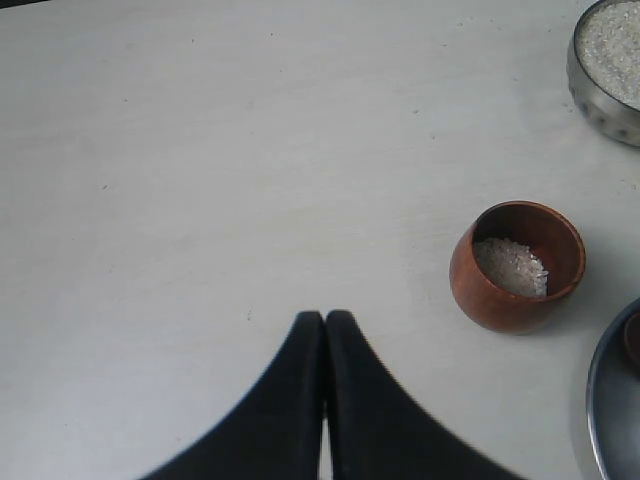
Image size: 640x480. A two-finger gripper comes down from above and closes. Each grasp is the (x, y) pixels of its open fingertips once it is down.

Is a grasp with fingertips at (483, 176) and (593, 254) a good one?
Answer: No

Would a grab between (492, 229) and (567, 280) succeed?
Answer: No

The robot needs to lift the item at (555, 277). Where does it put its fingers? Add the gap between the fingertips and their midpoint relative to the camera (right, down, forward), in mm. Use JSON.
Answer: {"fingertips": [[443, 256], [556, 329]], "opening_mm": 90, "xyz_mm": [130, 53, 360]}

